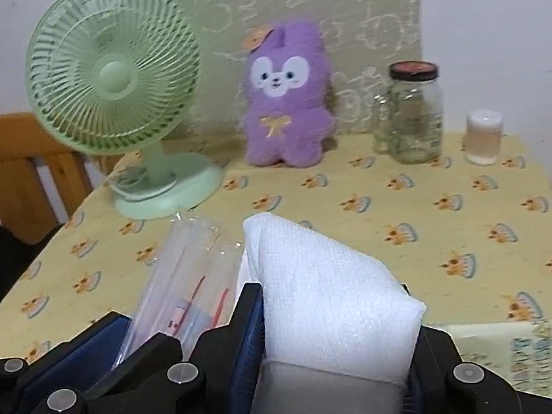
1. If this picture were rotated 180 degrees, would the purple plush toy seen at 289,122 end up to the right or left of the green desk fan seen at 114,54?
left
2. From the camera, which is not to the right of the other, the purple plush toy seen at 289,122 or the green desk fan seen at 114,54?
the green desk fan
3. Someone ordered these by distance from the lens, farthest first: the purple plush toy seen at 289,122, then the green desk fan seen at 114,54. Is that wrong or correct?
correct
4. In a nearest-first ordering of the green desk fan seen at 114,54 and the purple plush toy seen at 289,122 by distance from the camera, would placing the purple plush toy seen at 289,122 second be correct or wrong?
correct
